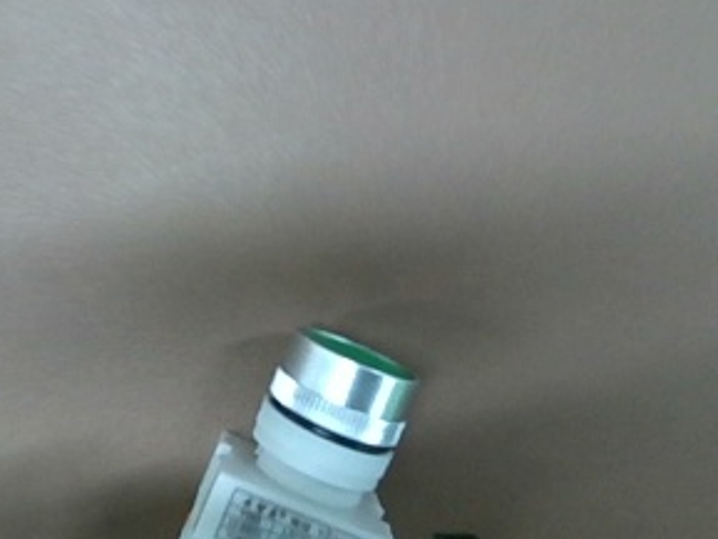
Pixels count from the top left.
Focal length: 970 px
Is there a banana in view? No, there is no banana in view.
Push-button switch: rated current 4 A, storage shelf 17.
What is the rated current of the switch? 4 A
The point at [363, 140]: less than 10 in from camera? Yes
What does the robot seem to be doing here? Approaching a push-button switch
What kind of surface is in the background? A plain brownish surface
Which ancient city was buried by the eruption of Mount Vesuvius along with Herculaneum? Pompeii
